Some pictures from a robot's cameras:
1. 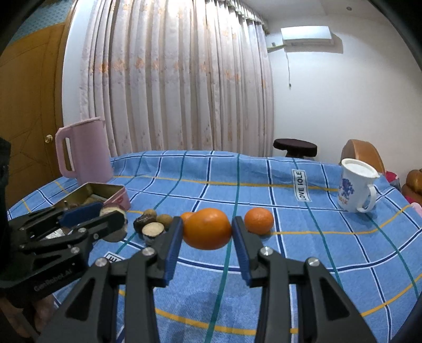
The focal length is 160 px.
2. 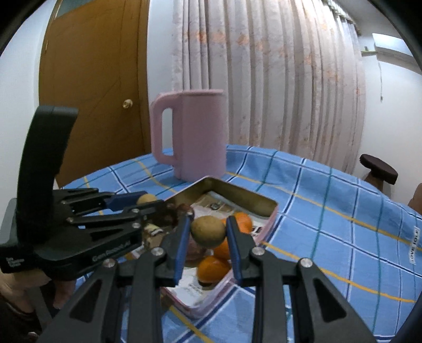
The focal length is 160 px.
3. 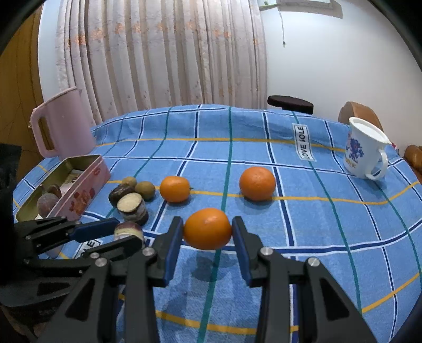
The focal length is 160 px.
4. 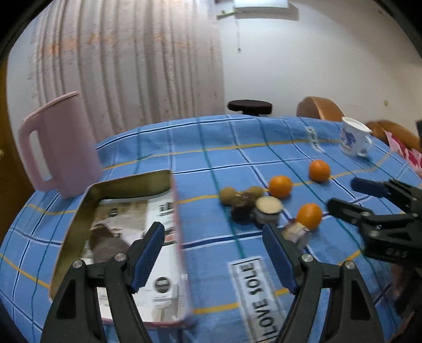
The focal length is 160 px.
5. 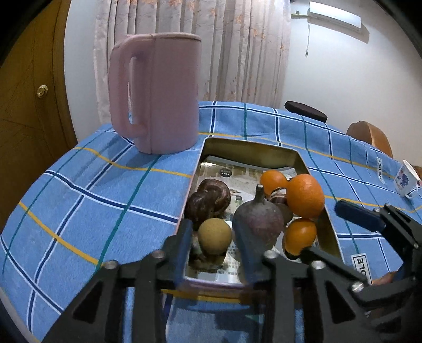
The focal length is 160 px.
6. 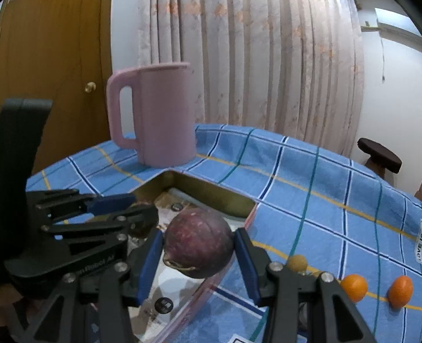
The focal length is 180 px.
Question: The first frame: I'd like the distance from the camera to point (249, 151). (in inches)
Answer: 83.1 inches

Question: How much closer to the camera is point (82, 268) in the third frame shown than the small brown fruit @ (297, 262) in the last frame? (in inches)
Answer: 3.6 inches

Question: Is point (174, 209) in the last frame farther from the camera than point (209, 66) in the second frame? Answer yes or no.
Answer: no

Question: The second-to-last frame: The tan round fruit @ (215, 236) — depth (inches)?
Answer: 4.0 inches

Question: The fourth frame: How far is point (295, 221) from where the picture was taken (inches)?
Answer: 6.2 inches

